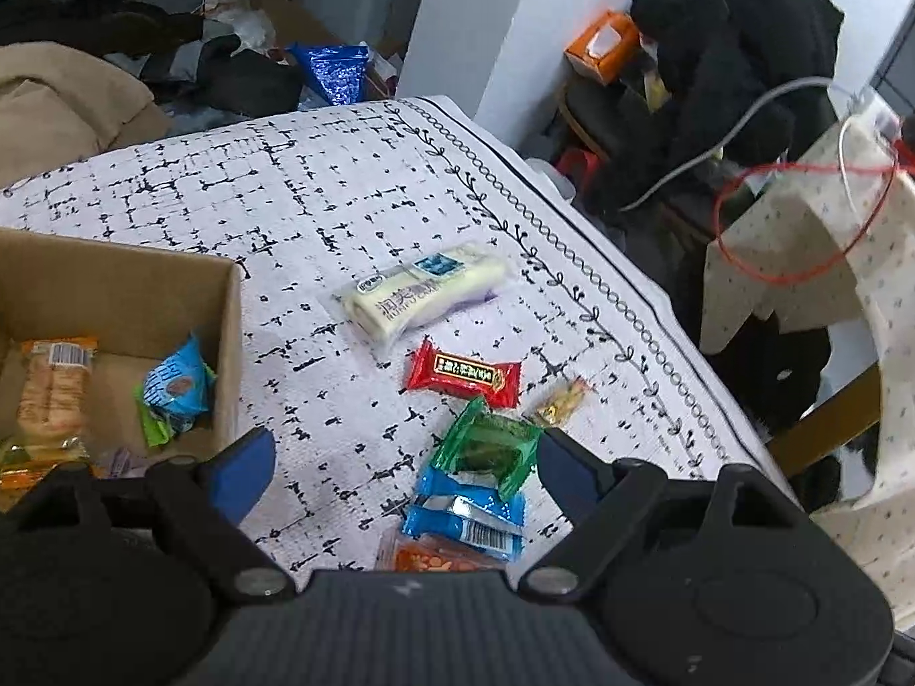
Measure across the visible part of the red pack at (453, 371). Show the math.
True size ≈ 7.3 cm
Opposite edges: (409, 363), (519, 385)
Size in pixels = √((519 - 409)² + (385 - 363)²) = 112 px
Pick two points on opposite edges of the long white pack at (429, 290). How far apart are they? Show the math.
True size ≈ 4.4 cm
Opposite edges: (413, 261), (443, 315)
Size in pixels = √((443 - 413)² + (315 - 261)²) = 62 px
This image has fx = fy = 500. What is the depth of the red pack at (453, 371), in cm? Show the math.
Depth = focal length · true size / size in pixels = 500 · 7.3 / 112 = 32.6 cm
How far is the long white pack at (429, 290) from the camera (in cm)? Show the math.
Depth = focal length · true size / size in pixels = 500 · 4.4 / 62 = 35.5 cm
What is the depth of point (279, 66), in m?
1.237
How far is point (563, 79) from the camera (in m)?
0.905
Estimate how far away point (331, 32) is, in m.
1.284
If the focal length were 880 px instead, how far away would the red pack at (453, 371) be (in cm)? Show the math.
Depth = focal length · true size / size in pixels = 880 · 7.3 / 112 = 57.4 cm
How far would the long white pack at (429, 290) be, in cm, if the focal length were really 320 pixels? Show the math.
Depth = focal length · true size / size in pixels = 320 · 4.4 / 62 = 22.7 cm
